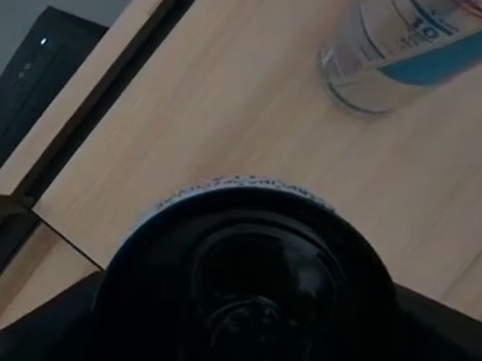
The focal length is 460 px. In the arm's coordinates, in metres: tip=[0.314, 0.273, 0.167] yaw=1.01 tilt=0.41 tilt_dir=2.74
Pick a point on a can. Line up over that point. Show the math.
Can: pixel (447, 9)
Where the gripper would land: (246, 299)
Offset right in the image ≈ 0.052 m
Offset up in the image ≈ 0.073 m
Image right, in the arm's axes = (cos(yaw), sin(yaw)) = (cos(1.01), sin(1.01)) = (0.532, 0.847)
Image up, in the arm's axes = (-sin(yaw), cos(yaw)) = (-0.847, 0.532)
Move = offset right * image right + offset up * image up = 0.052 * (0.532, 0.847) + 0.073 * (-0.847, 0.532) = (-0.034, 0.083) m
Target = tip + move = (0.314, 0.273) + (-0.034, 0.083) = (0.280, 0.356) m
Distance to move = sqrt((-0.034)^2 + 0.083^2) = 0.090 m
Lined up before the move (within 0.02 m)? 0.090 >= 0.02, so no
